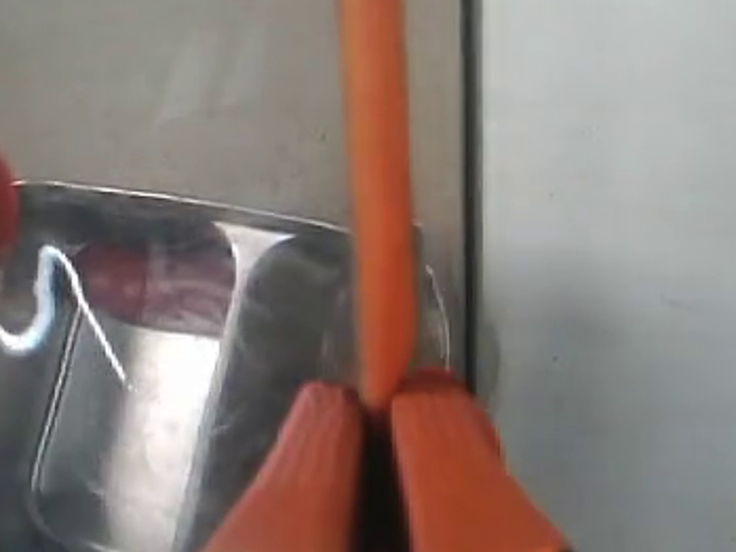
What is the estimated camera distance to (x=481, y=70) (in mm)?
381

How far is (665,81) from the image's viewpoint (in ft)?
1.14

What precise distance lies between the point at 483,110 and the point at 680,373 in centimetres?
11.7

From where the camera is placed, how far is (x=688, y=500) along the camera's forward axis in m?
0.32

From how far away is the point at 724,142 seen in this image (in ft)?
1.10

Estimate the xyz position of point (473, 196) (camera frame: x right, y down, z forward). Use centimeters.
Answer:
(3.8, -2.9, 37.5)

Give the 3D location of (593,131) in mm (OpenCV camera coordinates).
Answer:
(78, -50, 356)

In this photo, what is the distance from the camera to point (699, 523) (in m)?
0.32

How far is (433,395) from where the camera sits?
0.361 feet

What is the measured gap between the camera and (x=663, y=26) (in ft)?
1.15

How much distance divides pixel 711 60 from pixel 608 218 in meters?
0.06

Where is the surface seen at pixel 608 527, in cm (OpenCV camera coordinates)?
(7.4, 7.7, 33.2)

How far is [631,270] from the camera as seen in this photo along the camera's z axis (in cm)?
34.1

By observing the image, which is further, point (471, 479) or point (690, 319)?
point (690, 319)

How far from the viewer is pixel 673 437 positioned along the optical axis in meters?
0.33

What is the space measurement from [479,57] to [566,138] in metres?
0.05

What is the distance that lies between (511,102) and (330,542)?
30.5 cm

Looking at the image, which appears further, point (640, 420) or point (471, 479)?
point (640, 420)

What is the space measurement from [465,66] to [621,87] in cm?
6.1

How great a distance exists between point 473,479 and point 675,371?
0.25 metres
